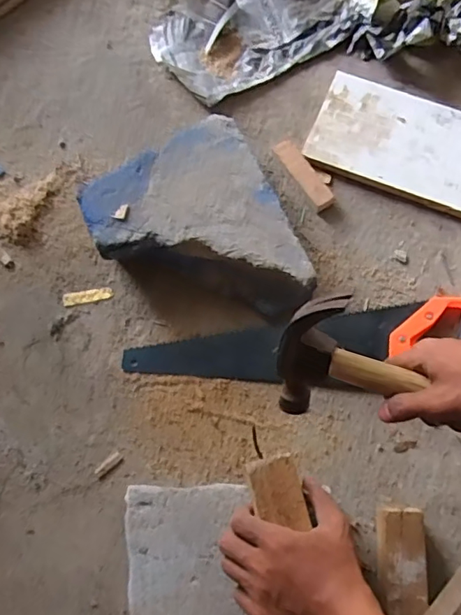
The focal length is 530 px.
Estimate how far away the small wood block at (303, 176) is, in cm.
66.5
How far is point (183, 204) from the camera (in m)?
0.57
